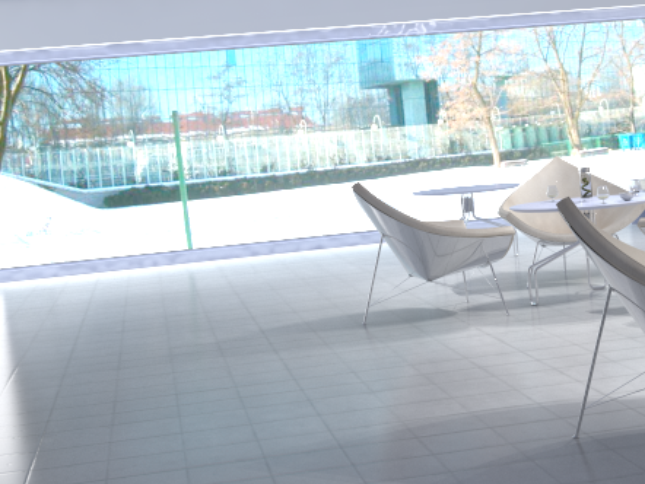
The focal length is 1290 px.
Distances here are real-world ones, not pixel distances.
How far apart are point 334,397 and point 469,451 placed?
3.66 ft

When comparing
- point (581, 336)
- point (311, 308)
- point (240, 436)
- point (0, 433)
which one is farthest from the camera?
point (311, 308)

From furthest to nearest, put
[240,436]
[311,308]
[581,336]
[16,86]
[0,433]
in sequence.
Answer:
[16,86] → [311,308] → [581,336] → [0,433] → [240,436]

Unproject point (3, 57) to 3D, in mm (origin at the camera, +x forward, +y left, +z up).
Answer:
(11370, 2768, 1610)

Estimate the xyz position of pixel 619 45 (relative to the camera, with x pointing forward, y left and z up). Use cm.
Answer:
(1382, -323, 213)

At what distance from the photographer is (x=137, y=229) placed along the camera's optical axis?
43.5 ft

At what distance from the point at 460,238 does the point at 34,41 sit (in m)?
5.92

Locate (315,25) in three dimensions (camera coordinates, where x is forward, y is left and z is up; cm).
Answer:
(1158, 6, 195)

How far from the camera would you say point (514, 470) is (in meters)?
3.77

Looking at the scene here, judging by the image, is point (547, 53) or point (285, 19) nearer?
point (285, 19)

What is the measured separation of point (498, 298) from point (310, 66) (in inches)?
276

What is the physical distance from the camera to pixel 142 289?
9.82 meters

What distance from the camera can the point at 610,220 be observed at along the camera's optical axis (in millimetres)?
8010

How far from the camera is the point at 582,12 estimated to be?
12051 millimetres

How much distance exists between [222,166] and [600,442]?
31.6 feet

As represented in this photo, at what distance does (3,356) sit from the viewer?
704 cm

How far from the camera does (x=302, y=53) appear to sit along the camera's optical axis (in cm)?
1336

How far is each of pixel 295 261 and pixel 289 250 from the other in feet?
3.12

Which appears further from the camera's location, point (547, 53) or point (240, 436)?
point (547, 53)

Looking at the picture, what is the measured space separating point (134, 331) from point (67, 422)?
241 cm

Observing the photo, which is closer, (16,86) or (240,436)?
(240,436)

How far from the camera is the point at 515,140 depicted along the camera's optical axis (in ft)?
45.1

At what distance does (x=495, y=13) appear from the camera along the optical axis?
11.8 metres
